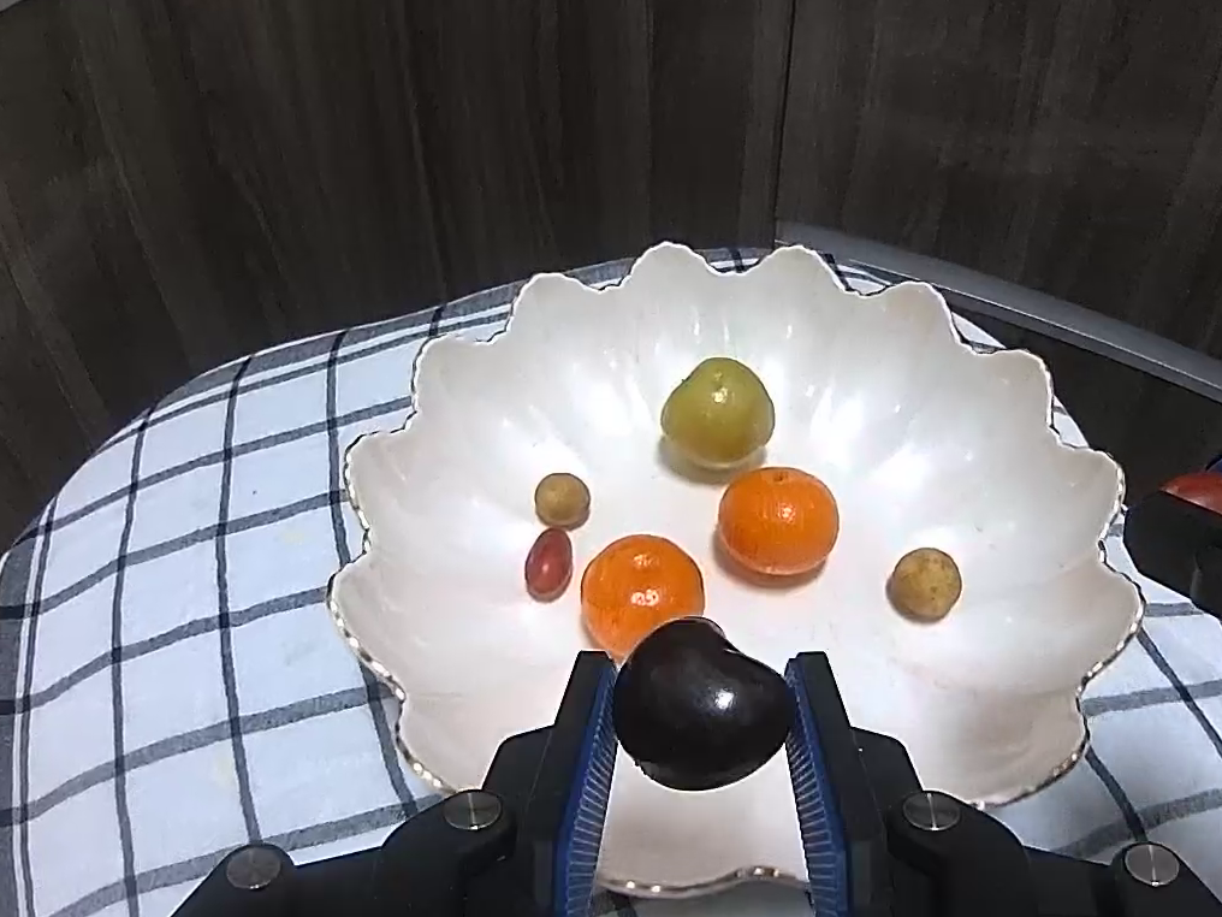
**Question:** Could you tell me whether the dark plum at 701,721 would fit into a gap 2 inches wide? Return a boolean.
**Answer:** true

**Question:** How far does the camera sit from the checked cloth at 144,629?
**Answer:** 10.1 inches

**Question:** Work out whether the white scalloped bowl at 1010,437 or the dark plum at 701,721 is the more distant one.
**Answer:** the white scalloped bowl

